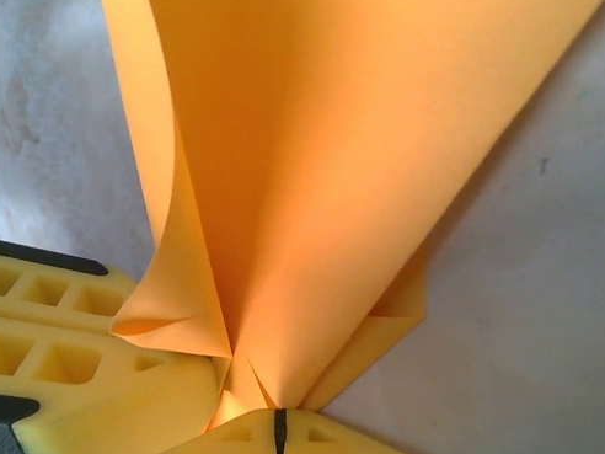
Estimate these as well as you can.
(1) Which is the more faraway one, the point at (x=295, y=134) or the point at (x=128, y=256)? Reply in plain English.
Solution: The point at (x=128, y=256) is further away.
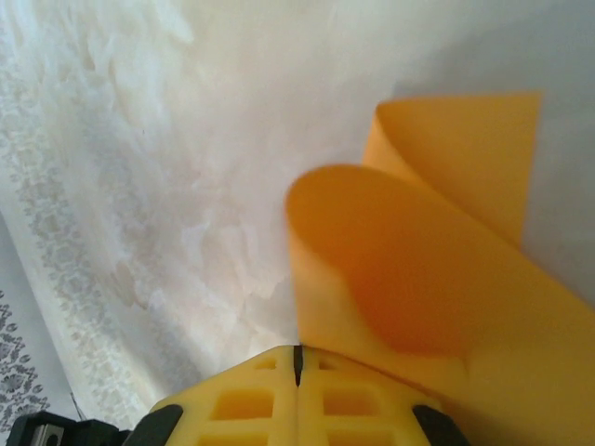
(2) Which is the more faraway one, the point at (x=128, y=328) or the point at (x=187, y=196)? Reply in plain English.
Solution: The point at (x=128, y=328) is further away.
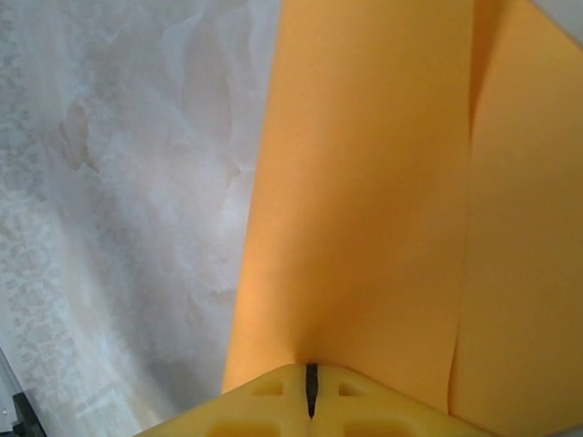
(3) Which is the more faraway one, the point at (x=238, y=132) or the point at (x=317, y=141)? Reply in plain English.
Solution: The point at (x=238, y=132) is further away.
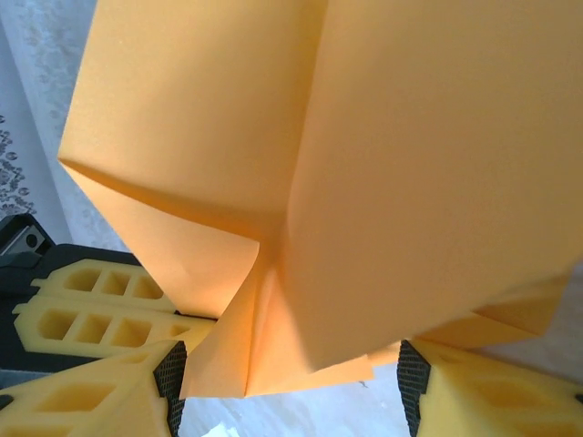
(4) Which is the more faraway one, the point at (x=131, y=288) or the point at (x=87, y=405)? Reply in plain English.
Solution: The point at (x=131, y=288) is further away.
